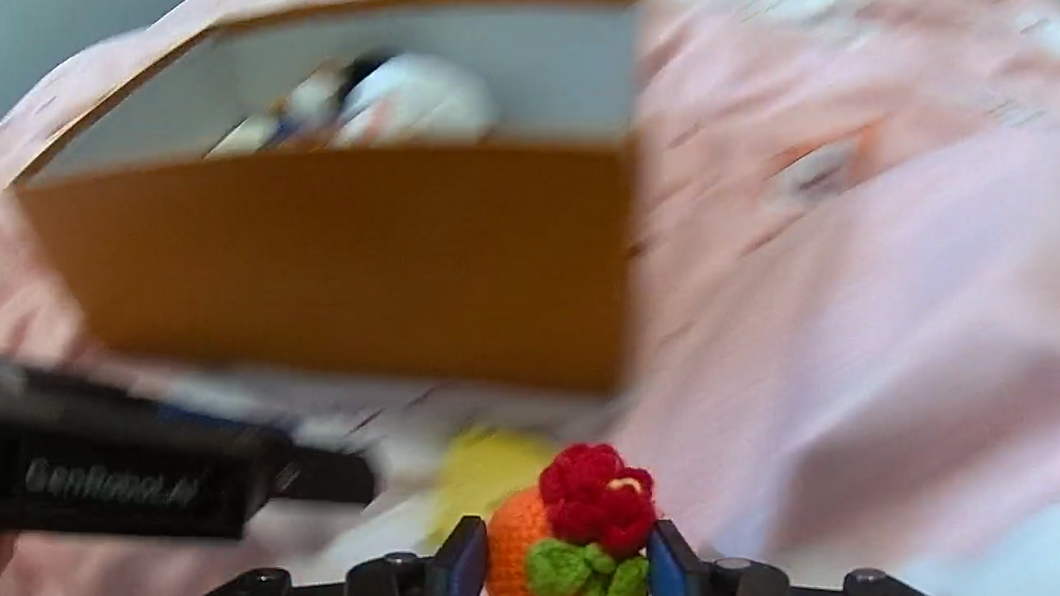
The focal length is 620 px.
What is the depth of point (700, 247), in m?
0.30
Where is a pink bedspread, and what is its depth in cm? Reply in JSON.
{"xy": [966, 373], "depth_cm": 12.9}
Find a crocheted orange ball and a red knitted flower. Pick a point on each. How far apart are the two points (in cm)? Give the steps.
Crocheted orange ball: at (518, 526), depth ≈ 14.1 cm
Red knitted flower: at (600, 500), depth ≈ 13.7 cm
Gap across the image ≈ 2.0 cm
Depth gap = 14.1 − 13.7 = 0.4 cm
Straight-line distance = √(gap across the image² + depth gap²) = √(2.0² + 0.4²) = 2.0 cm
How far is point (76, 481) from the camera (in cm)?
7.3
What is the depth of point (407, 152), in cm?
18.3
